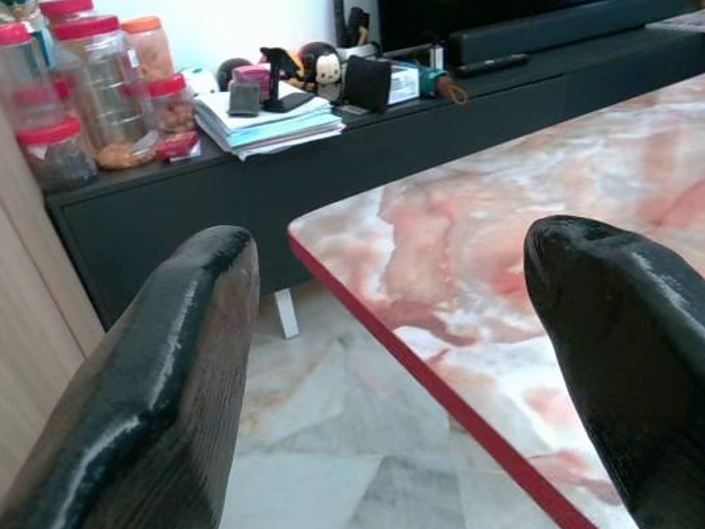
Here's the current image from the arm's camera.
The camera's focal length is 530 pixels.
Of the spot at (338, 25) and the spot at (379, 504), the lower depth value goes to the spot at (379, 504).
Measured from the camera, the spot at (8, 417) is 35 in away.
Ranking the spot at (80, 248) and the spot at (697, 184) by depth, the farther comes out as the spot at (80, 248).
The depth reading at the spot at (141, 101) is 40 in.
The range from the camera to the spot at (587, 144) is 18 in.
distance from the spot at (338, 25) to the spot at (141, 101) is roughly 24 in
